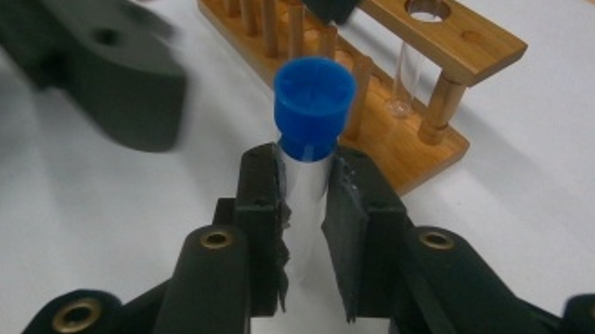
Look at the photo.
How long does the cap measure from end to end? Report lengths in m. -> 0.02 meters.
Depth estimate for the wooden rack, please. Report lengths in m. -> 0.19 meters.
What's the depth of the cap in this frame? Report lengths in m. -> 0.07 meters.
